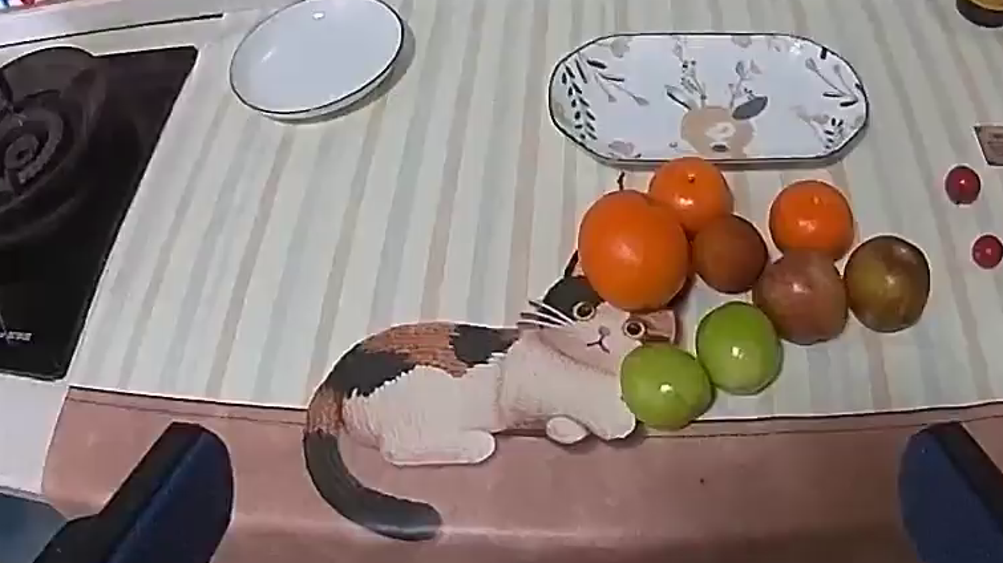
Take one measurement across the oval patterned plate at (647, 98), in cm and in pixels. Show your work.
Real size ≈ 28.1 cm
Edge pixels: (549, 98), (866, 98)
Size in pixels = 866 - 549 = 317 px
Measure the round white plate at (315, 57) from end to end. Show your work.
Real size ≈ 17.9 cm
Edge pixels: (233, 90), (401, 23)
Size in pixels = sqrt((401 - 233)^2 + (90 - 23)^2) = 181 px
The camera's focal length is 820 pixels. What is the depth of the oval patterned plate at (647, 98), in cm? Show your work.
Distance = focal length * real size / size in pixels = 820 * 28.1 / 317 = 72.7 cm
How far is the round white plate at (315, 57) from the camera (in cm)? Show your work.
Distance = focal length * real size / size in pixels = 820 * 17.9 / 181 = 81.1 cm
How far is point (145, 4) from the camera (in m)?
0.85
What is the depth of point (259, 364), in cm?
57.4
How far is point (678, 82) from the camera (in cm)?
72.8
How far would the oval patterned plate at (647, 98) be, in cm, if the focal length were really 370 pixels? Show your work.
Distance = focal length * real size / size in pixels = 370 * 28.1 / 317 = 32.8 cm
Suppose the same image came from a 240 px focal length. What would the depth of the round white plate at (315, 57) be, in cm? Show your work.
Distance = focal length * real size / size in pixels = 240 * 17.9 / 181 = 23.7 cm
